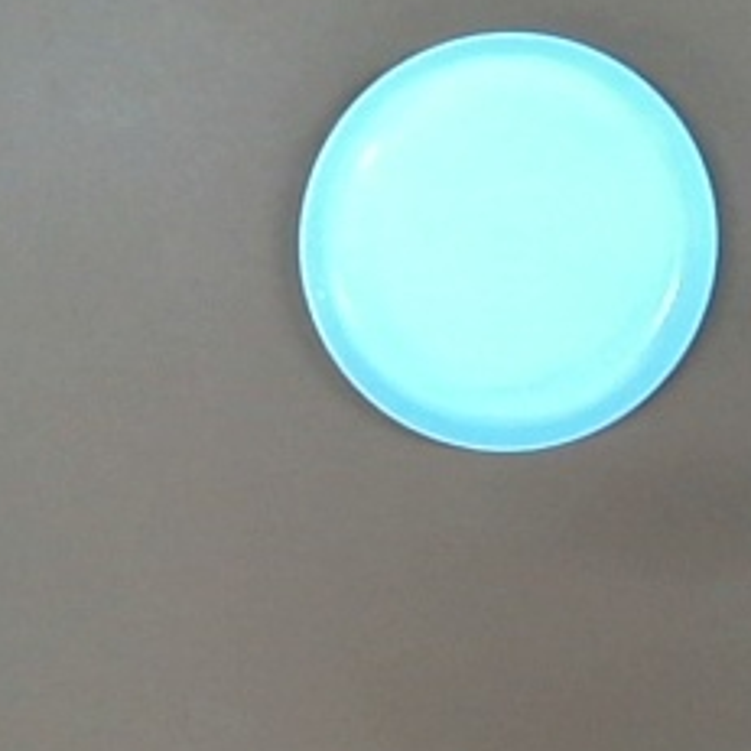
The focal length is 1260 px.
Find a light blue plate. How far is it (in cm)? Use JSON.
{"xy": [508, 209], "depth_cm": 57.1}
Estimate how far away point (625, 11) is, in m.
0.557
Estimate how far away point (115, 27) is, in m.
0.569
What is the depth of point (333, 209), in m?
0.572
